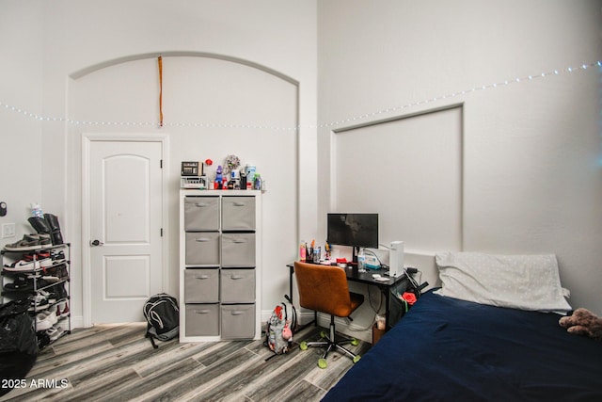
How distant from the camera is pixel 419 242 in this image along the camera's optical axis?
229 centimetres

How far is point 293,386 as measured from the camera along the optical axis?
183 cm

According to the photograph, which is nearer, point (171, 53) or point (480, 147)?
point (480, 147)

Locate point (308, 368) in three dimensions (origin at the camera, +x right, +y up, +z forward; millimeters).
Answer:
(59, -1402, 2037)

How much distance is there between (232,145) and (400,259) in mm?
2218

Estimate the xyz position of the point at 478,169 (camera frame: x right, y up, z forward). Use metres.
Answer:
(1.44, 0.25, 1.97)

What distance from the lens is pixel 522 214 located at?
1.82 metres

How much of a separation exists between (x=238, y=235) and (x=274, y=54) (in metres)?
2.19

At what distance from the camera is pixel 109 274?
2803mm

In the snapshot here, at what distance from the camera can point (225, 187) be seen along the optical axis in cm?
264

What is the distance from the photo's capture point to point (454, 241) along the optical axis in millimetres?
2113

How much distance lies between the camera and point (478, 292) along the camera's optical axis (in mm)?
1735

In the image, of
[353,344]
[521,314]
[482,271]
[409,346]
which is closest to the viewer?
[409,346]

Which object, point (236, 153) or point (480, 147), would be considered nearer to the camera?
point (480, 147)

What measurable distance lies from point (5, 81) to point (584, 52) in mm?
4878

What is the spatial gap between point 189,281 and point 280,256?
1029mm

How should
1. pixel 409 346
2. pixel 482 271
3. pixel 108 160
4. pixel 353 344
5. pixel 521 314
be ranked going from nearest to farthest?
pixel 409 346, pixel 521 314, pixel 482 271, pixel 353 344, pixel 108 160

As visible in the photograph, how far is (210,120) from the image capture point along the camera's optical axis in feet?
9.62

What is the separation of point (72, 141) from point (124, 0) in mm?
1730

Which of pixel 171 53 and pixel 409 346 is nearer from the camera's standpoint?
pixel 409 346

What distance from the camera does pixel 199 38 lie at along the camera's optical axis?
2875mm

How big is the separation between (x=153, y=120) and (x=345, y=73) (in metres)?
2.30

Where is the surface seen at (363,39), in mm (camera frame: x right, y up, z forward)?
(674, 1743, 2621)
